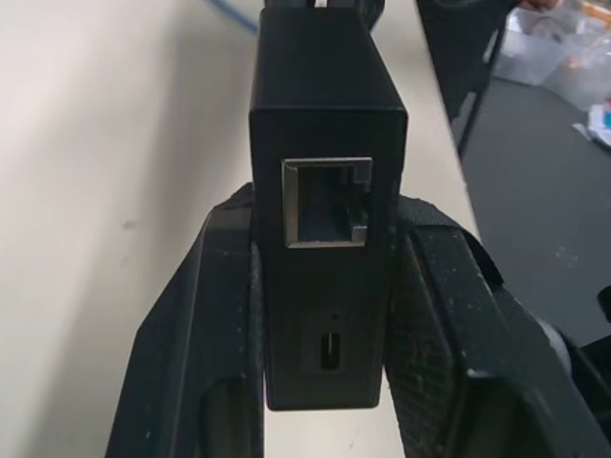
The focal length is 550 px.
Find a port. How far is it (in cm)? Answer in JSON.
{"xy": [326, 191], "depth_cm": 7.2}
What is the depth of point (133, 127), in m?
0.251
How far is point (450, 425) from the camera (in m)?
0.060
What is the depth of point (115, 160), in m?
0.232
